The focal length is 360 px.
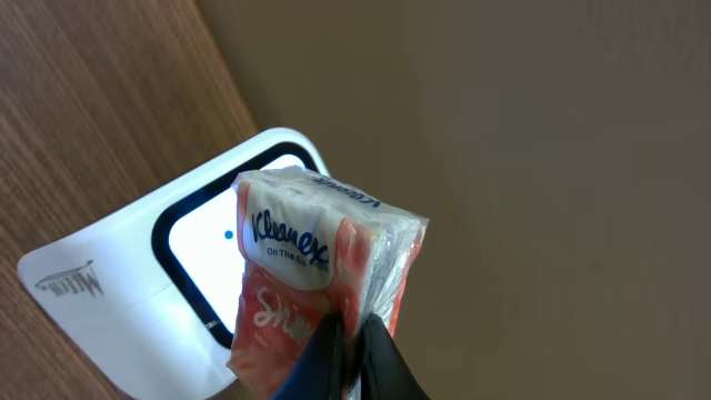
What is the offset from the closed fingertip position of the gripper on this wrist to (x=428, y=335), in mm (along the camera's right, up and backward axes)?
(66, -83, -217)

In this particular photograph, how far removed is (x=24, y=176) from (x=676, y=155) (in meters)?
0.31

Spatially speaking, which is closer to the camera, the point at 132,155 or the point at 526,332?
the point at 132,155

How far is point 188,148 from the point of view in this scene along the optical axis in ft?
0.76

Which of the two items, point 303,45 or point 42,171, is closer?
point 42,171

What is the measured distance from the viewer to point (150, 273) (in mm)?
136

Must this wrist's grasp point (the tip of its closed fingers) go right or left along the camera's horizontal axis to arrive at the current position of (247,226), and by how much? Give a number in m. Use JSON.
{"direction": "left", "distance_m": 0.030}

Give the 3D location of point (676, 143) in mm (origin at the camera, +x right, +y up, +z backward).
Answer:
(161, 27, -177)

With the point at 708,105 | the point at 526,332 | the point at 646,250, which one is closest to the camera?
the point at 708,105

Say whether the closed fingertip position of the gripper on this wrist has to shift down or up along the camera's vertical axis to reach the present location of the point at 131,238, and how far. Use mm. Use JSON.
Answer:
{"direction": "up", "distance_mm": 20}

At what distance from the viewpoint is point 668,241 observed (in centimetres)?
19.8

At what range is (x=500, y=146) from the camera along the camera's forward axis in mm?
214

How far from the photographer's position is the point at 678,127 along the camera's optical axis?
0.569ft

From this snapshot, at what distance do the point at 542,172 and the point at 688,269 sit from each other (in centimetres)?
9.4

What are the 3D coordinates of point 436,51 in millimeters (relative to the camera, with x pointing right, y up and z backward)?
(48, 85, -206)

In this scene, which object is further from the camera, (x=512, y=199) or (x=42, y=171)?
(x=512, y=199)

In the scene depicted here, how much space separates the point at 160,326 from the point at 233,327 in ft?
0.10

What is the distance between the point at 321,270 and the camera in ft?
0.30

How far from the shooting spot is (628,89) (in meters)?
0.17

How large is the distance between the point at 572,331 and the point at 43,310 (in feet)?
1.01

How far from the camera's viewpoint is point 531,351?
0.893 ft

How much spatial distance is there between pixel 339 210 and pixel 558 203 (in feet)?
0.58

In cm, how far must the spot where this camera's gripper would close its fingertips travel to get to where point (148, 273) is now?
8.8

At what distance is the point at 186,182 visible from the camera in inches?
5.84

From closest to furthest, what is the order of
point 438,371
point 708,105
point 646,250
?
point 708,105 < point 646,250 < point 438,371

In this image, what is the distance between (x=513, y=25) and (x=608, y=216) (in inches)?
4.73

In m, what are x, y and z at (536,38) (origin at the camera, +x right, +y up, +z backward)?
(0.094, 0.082, -0.183)
